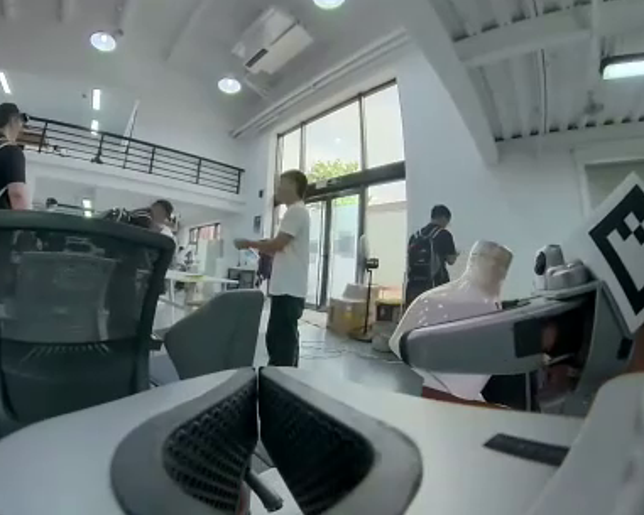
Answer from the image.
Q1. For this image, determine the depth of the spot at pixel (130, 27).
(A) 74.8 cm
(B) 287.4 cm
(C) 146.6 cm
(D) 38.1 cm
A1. B

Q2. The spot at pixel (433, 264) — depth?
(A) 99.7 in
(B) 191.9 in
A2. A

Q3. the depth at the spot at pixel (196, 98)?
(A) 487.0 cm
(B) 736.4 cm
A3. A

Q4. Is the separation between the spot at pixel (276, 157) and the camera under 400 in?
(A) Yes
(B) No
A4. A

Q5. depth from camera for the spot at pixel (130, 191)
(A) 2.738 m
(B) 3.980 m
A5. B

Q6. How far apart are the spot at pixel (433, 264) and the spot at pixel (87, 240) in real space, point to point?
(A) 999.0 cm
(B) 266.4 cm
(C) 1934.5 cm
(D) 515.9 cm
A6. B

